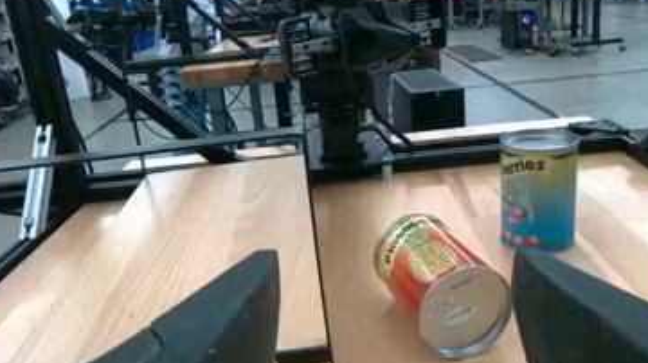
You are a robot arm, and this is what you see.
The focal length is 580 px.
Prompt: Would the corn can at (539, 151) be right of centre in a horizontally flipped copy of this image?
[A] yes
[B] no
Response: [B]

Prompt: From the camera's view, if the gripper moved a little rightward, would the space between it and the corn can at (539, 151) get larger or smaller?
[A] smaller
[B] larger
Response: [A]

